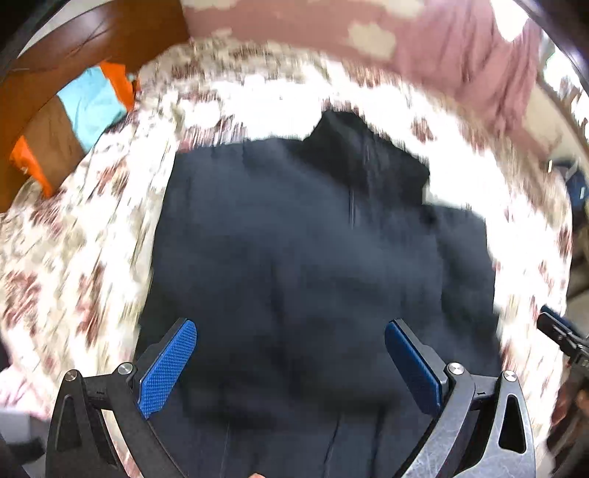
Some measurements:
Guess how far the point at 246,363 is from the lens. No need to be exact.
approx. 19 centimetres
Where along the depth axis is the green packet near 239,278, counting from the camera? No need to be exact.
I can't see the green packet here.
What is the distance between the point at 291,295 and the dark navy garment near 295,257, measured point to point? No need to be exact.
approx. 4 centimetres
